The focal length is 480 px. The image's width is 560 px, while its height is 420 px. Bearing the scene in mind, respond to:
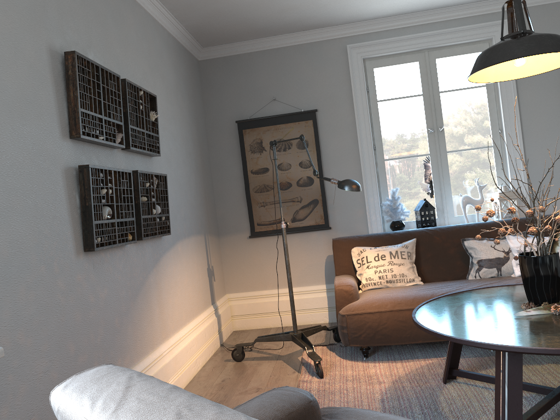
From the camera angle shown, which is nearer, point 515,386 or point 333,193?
point 515,386

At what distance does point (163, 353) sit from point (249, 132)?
2317 mm

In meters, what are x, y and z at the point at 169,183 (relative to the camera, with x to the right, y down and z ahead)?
(-0.81, -0.17, 3.55)

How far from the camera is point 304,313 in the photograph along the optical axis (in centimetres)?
460

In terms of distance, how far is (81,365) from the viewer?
7.16 feet

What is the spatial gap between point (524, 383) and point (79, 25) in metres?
2.95

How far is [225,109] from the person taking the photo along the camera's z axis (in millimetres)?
4712

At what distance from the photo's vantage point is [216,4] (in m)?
3.73

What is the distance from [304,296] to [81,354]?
2675 mm

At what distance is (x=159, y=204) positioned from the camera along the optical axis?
3166 mm

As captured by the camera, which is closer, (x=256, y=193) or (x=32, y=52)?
(x=32, y=52)

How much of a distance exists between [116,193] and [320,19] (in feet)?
8.62

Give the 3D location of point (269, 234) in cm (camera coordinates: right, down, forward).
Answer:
(-10, 26, 462)

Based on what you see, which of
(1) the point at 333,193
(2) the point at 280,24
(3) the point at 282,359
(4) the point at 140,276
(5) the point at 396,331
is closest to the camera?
(4) the point at 140,276

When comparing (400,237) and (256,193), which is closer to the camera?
(400,237)

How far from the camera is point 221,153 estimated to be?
472 cm

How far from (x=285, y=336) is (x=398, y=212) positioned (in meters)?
1.60

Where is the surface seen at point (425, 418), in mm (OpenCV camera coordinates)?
(703, 1023, 2348)

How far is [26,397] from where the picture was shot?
71.1 inches

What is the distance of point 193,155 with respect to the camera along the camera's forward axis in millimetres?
4227

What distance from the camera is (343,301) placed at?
342 cm

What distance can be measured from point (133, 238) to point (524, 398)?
7.37 ft

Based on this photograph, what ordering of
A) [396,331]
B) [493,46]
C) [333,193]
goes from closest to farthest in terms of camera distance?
1. [493,46]
2. [396,331]
3. [333,193]
